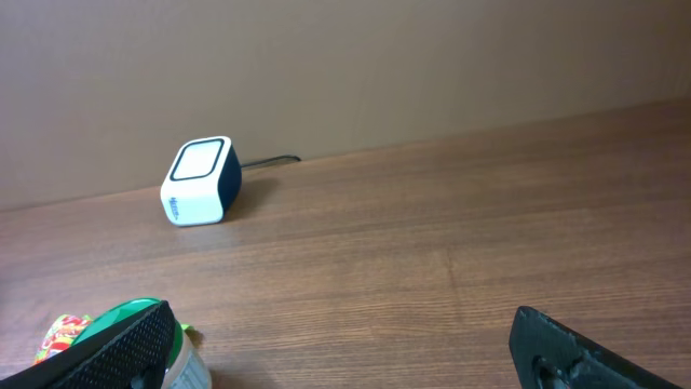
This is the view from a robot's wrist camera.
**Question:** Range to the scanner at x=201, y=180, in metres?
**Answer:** The distance from the camera to the scanner at x=201, y=180 is 0.48 m.

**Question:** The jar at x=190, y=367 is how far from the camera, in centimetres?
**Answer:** In this image, the depth of the jar at x=190, y=367 is roughly 23 cm.

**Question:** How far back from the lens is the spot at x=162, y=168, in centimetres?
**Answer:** The spot at x=162, y=168 is at a depth of 65 cm.

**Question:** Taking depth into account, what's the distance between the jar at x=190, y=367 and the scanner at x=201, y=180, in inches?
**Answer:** The jar at x=190, y=367 and the scanner at x=201, y=180 are 12 in apart.

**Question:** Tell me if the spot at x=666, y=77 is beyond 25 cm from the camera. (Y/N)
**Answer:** Y

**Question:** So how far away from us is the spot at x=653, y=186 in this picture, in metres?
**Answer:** The spot at x=653, y=186 lies at roughly 0.38 m from the camera.

